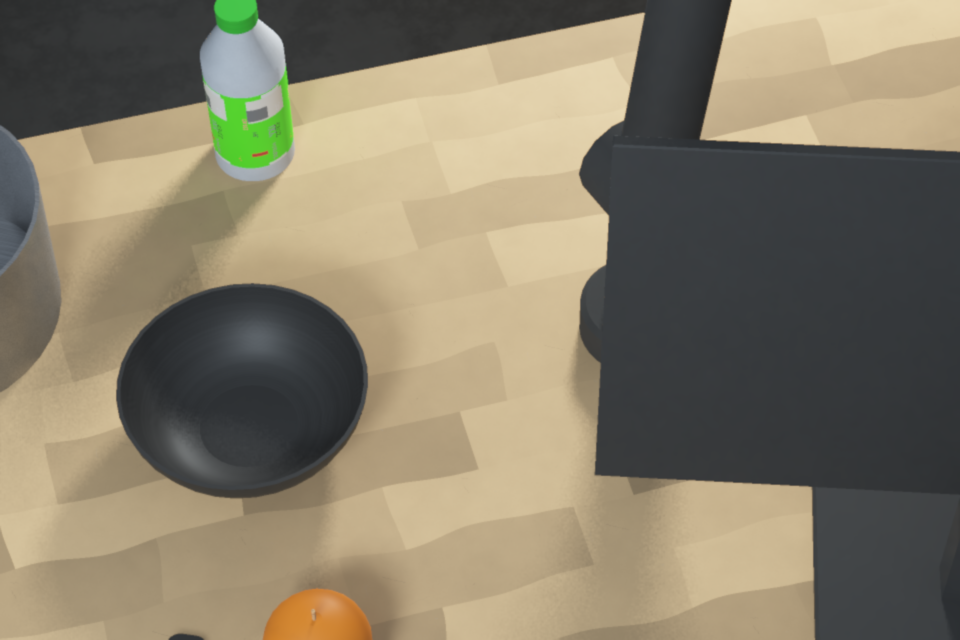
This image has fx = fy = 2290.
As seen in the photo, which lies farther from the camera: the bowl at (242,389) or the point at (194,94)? The point at (194,94).
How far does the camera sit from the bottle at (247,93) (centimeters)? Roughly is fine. About 166 cm.
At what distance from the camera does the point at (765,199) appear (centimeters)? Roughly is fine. About 123 cm.
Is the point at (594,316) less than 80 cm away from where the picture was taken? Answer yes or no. No.
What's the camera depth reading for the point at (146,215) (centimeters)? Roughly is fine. About 172 cm.
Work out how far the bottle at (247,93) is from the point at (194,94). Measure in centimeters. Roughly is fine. About 135 cm.
